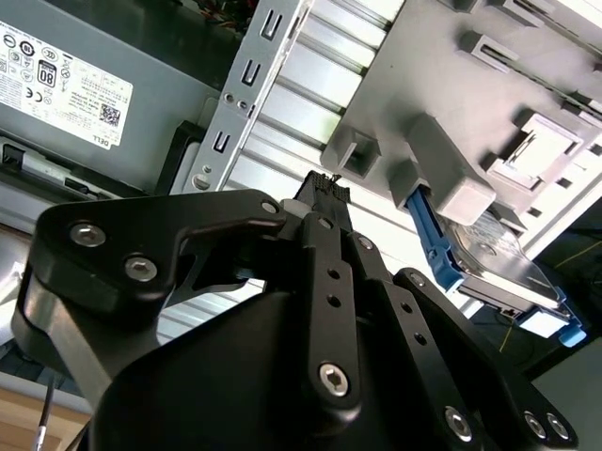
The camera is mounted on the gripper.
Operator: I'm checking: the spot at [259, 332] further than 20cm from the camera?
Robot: nope
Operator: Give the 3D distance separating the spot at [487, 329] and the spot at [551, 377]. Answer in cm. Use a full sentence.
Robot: The distance from the spot at [487, 329] to the spot at [551, 377] is 41.3cm.
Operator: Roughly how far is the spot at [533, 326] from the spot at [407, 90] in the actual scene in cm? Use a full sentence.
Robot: As the crow flies, the spot at [533, 326] to the spot at [407, 90] is 21.4cm.
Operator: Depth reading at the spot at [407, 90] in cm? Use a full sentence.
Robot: From where the picture was taken, the spot at [407, 90] is about 32.7cm away.
